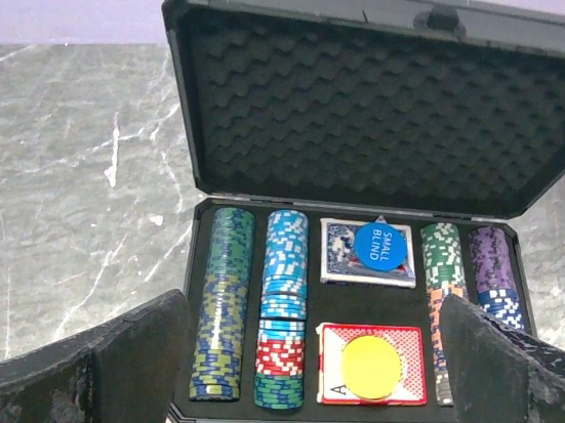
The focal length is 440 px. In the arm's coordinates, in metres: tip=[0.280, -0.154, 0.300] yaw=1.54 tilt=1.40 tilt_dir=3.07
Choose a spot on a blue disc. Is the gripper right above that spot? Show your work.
Blue disc: at (378, 241)
Going straight down, the gripper lands at: (268, 408)
Offset right in the image ≈ 0.090 m
Offset up in the image ≈ 0.149 m
Image right, in the arm's axes = (cos(yaw), sin(yaw)) = (cos(1.54), sin(1.54)) = (0.031, 1.000)
Image up, in the arm's axes = (-sin(yaw), cos(yaw)) = (-1.000, 0.031)
Move = offset right * image right + offset up * image up = 0.090 * (0.031, 1.000) + 0.149 * (-1.000, 0.031) = (-0.146, 0.095) m
Target = tip + move = (0.280, -0.154) + (-0.146, 0.095) = (0.134, -0.059) m
Distance to move = sqrt((-0.146)^2 + 0.095^2) = 0.174 m
Lined up (within 0.02 m)? 0.174 >= 0.02, so no
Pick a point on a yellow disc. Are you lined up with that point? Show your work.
Yellow disc: at (369, 357)
Going straight down, the gripper lands at: (268, 408)
Offset right in the image ≈ 0.078 m
Offset up in the image ≈ 0.039 m
Image right, in the arm's axes = (cos(yaw), sin(yaw)) = (cos(1.54), sin(1.54)) = (0.031, 1.000)
Image up, in the arm's axes = (-sin(yaw), cos(yaw)) = (-1.000, 0.031)
Move = offset right * image right + offset up * image up = 0.078 * (0.031, 1.000) + 0.039 * (-1.000, 0.031) = (-0.037, 0.079) m
Target = tip + move = (0.280, -0.154) + (-0.037, 0.079) = (0.243, -0.075) m
Distance to move = sqrt((-0.037)^2 + 0.079^2) = 0.087 m
Lined up (within 0.02 m)? 0.087 >= 0.02, so no
